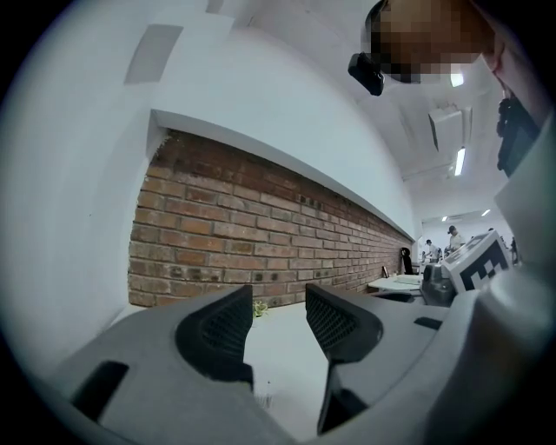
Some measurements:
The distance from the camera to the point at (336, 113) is 0.881 m.
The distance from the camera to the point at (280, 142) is 0.505 m.
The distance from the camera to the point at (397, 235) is 1.882 m.
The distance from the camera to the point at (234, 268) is 0.489 m.
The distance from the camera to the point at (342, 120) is 0.917 m.
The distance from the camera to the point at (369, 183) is 0.968 m.
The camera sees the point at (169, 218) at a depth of 0.393 m.
